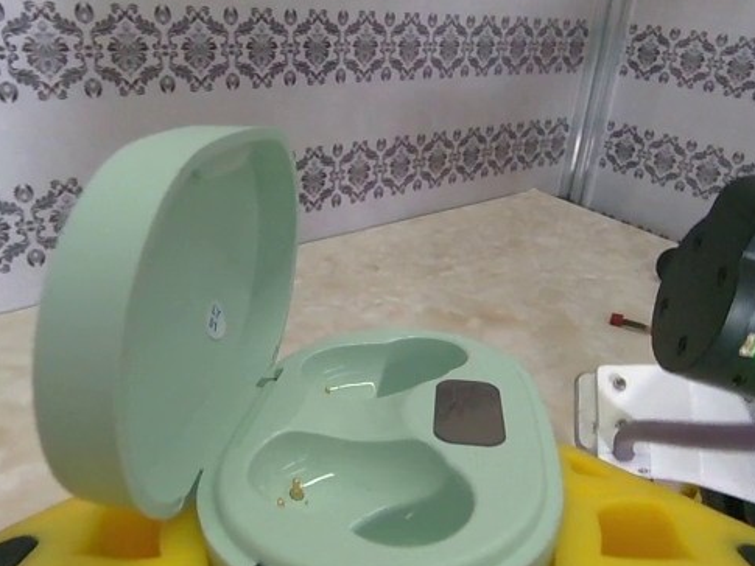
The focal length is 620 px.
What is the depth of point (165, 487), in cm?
6.3
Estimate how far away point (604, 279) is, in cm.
64.0
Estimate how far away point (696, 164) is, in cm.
79.8
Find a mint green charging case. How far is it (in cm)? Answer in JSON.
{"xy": [369, 475], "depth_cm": 7.0}
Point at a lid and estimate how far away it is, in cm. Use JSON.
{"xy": [168, 283], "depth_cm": 7.5}
